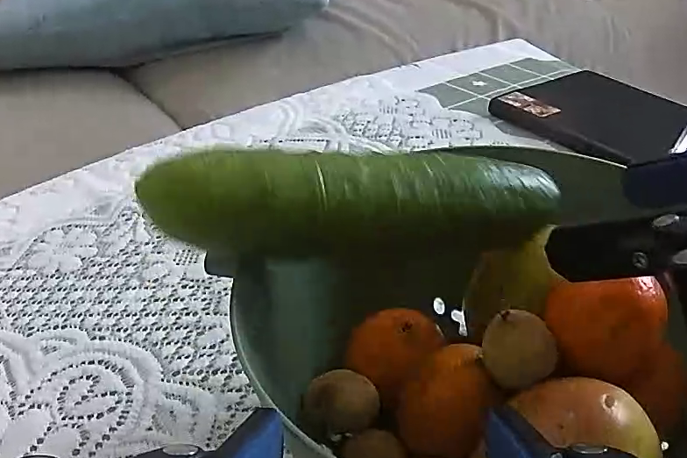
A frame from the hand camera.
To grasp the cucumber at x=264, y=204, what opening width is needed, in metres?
0.032
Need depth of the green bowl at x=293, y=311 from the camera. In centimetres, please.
23.9
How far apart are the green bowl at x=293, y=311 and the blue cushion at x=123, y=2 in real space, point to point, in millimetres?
551
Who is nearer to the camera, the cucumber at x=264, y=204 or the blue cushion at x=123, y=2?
cucumber
